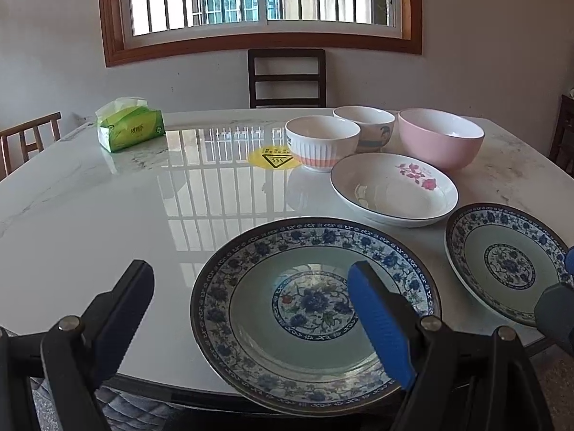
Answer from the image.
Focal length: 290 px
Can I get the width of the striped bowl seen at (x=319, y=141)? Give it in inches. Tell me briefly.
3.9 inches, roughly.
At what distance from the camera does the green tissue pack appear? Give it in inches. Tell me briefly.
22.2 inches from the camera.
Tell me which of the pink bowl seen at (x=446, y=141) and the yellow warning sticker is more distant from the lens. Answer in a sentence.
The yellow warning sticker is farther.
